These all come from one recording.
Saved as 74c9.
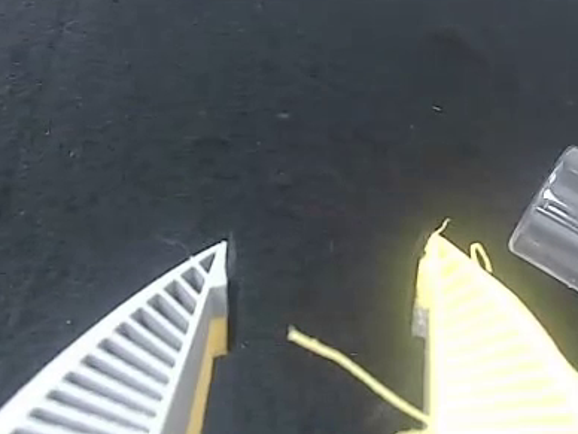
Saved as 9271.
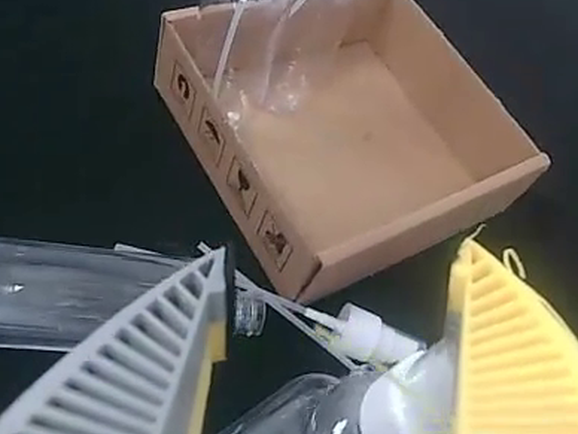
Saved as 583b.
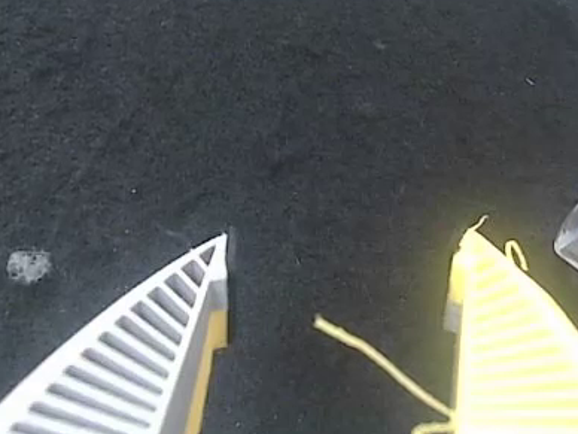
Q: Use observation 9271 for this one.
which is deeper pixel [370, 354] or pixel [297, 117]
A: pixel [297, 117]
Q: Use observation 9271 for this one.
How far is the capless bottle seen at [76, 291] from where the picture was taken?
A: 346 millimetres
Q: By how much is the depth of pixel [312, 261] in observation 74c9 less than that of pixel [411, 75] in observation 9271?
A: 241 millimetres
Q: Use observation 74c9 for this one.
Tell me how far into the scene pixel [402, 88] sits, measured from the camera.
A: 295 millimetres
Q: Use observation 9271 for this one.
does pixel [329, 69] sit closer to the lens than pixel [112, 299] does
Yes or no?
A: no
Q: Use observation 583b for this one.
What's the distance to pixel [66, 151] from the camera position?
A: 211 millimetres
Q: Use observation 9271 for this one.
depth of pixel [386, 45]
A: 493 millimetres
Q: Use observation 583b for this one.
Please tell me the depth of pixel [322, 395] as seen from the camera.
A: 196 millimetres
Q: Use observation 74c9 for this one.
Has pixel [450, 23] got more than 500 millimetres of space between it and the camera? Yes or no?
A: no
